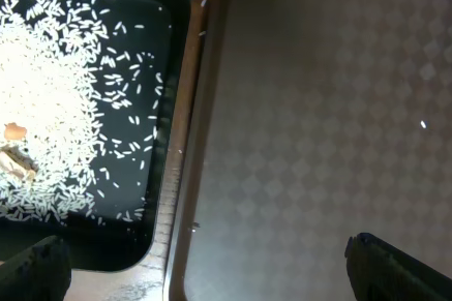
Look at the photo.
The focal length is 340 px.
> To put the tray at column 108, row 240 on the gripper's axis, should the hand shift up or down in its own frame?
down
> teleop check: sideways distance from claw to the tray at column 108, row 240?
6.9 centimetres to the left
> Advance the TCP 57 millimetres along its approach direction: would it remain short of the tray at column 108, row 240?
yes
